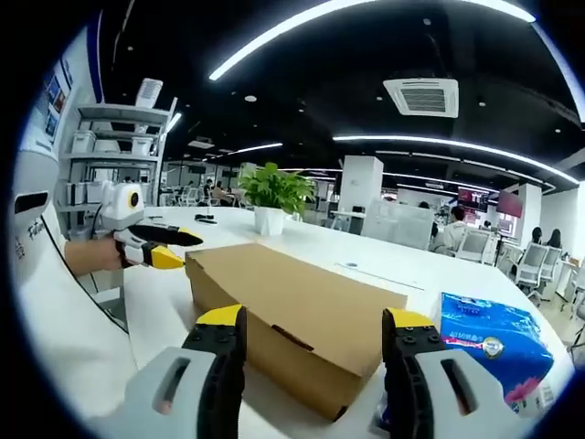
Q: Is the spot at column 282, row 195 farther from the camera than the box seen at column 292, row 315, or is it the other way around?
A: the spot at column 282, row 195
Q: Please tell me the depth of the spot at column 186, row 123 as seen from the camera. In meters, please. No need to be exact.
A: 3.66 m
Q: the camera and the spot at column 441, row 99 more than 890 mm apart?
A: yes
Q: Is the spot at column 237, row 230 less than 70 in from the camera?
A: yes
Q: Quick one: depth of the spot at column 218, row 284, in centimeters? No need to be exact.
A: 19 cm
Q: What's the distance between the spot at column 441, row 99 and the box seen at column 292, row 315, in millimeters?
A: 2813 mm
